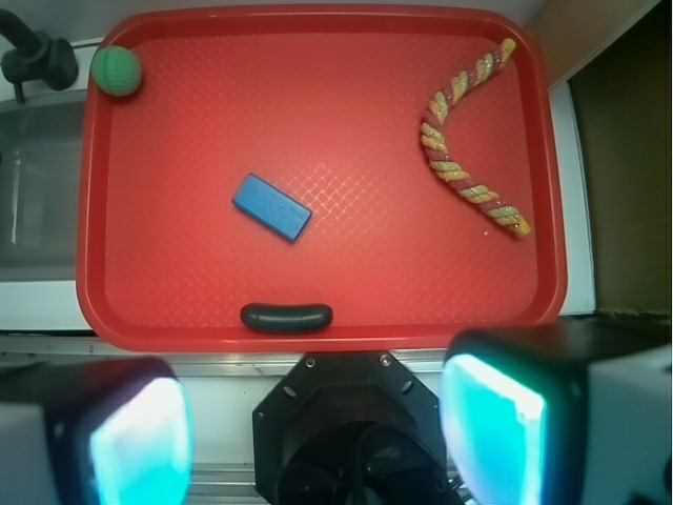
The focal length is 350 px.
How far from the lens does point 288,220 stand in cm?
28.9

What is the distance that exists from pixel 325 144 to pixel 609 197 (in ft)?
0.839

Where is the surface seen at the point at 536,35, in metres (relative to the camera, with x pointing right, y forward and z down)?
(0.202, 0.299, -0.207)

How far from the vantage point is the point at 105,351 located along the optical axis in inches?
11.58

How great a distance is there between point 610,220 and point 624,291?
6.4cm

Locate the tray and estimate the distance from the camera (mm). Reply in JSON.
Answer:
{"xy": [317, 338], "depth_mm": 278}

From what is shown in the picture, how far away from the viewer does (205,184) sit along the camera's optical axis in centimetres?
30.0

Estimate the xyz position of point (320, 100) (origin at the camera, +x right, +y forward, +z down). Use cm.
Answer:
(0.1, 30.8, -14.1)

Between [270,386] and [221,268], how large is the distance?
109 millimetres

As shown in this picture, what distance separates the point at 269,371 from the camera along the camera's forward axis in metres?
0.294

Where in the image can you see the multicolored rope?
(434, 138)

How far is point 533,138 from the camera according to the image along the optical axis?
302 millimetres

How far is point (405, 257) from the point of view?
29.9 centimetres

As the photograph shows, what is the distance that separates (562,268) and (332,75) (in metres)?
0.263

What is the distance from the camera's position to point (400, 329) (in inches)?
11.29

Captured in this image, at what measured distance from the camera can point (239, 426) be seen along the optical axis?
0.957 ft
